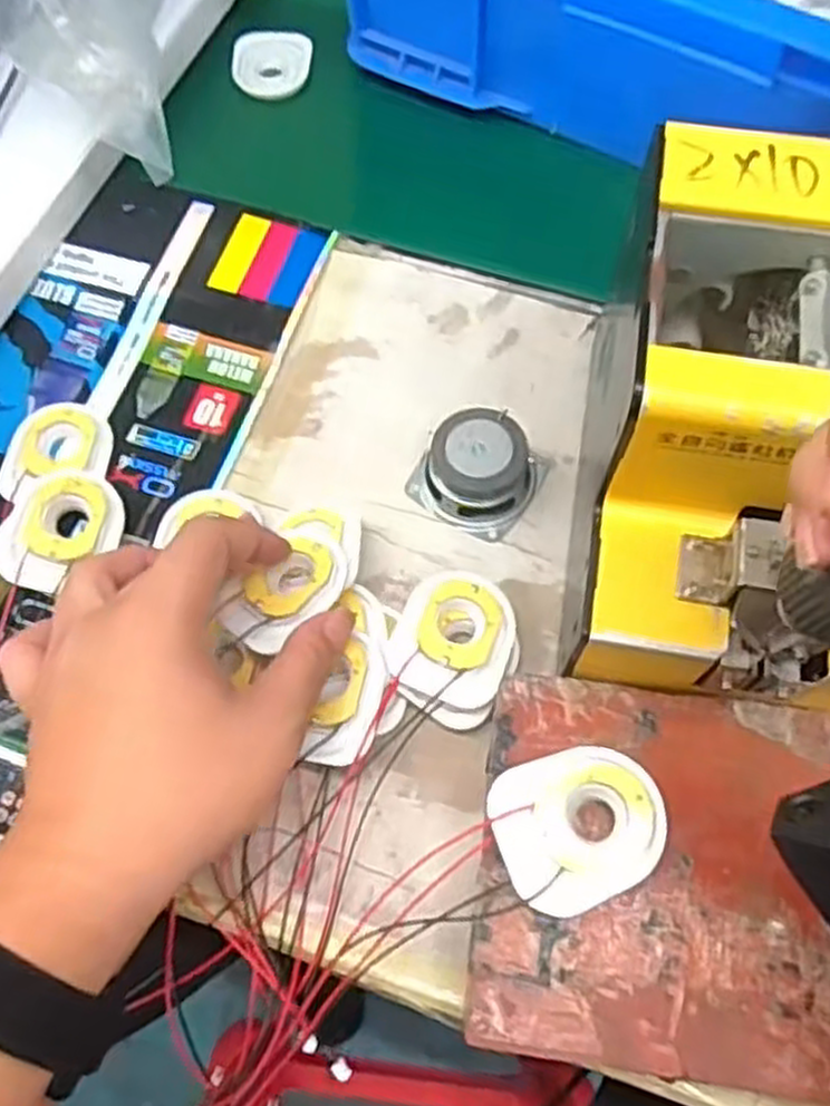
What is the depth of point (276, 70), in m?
0.56
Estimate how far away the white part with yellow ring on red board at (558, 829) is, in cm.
30.8
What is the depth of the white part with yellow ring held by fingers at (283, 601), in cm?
37.3
